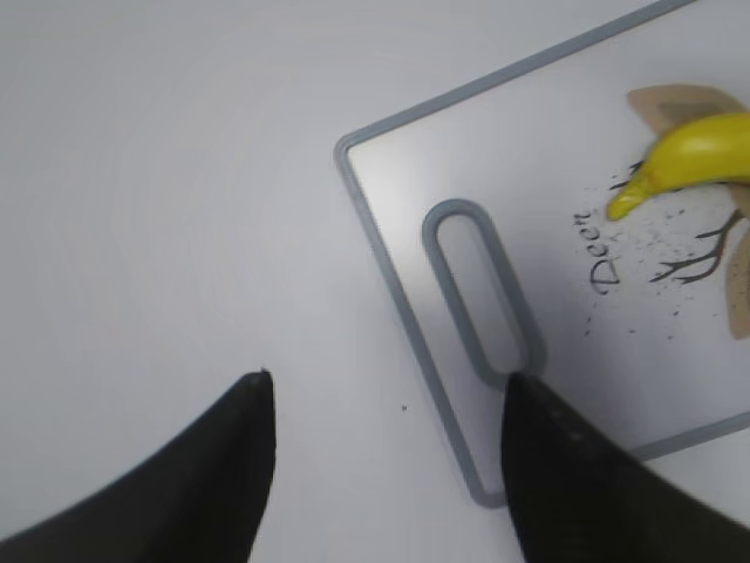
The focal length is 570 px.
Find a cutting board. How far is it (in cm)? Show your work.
Pixel: (481, 187)
Endpoints: (533, 58), (689, 445)
Span in the image = √((689 - 533)² + (445 - 58)²) = 417 px
Actual span ≈ 22.2 cm
Depth = focal length × actual span / span in the image = 570 × 22.2 / 417 = 30.3 cm
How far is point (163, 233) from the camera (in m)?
0.34
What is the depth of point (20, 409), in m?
0.35
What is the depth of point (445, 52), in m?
0.32
